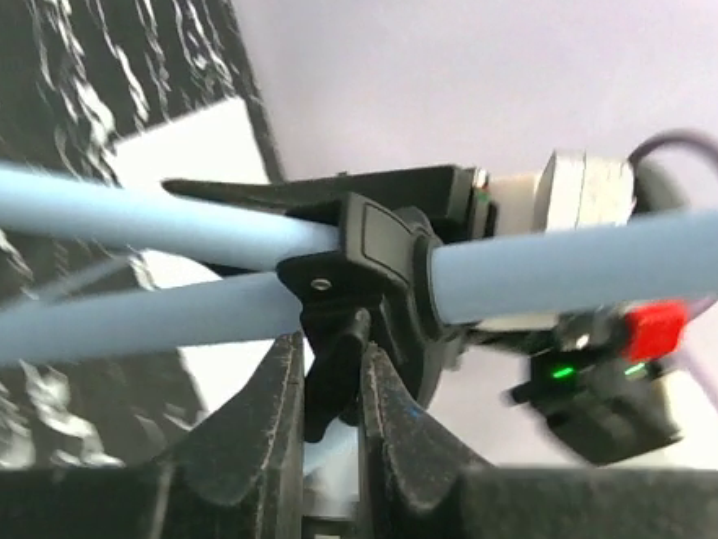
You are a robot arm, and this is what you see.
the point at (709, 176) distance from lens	61.1 cm.
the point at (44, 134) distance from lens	40.3 cm.
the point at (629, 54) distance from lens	59.5 cm.
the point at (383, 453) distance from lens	8.2 cm.
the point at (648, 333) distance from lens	20.4 cm.
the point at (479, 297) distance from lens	14.7 cm.
